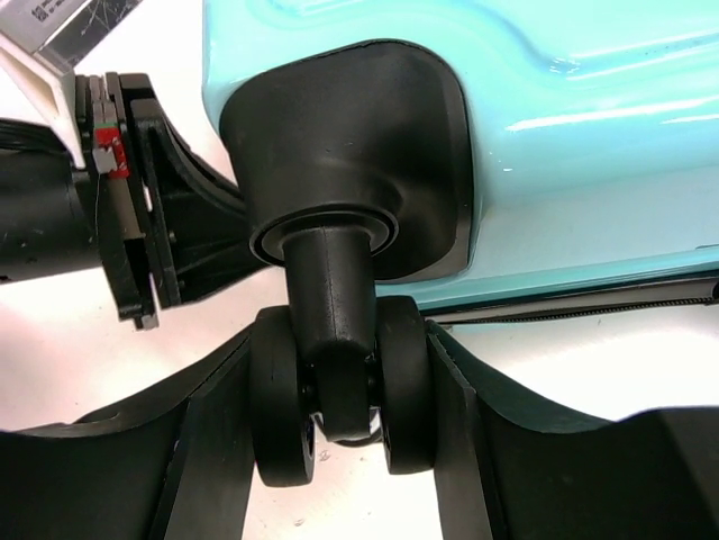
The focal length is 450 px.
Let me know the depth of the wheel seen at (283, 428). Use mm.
Around 111 millimeters

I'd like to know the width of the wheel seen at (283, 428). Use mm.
Around 13 millimeters

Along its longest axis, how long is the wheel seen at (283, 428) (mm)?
Around 48 millimeters

